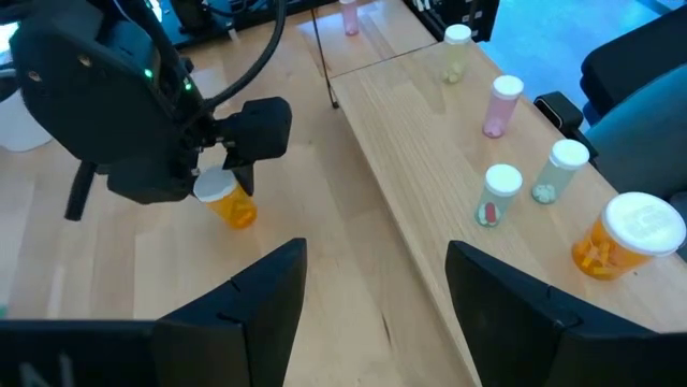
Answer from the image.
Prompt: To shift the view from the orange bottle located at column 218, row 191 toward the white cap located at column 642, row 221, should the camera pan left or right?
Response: Right.

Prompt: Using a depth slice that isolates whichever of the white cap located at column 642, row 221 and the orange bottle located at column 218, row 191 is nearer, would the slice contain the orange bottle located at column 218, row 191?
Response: No.

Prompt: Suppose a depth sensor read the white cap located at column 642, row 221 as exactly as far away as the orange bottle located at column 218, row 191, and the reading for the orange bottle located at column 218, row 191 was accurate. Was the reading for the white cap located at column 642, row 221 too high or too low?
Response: Too high.

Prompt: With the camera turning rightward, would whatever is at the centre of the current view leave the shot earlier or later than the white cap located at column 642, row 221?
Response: Earlier.

